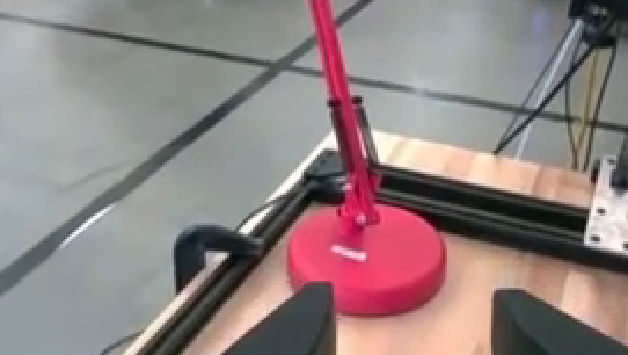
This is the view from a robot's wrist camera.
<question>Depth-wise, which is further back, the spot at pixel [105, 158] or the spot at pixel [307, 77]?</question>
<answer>The spot at pixel [307, 77] is more distant.</answer>
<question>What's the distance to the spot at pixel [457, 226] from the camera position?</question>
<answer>I'd say 748 mm.</answer>
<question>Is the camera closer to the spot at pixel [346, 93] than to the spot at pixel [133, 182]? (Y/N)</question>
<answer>Y</answer>
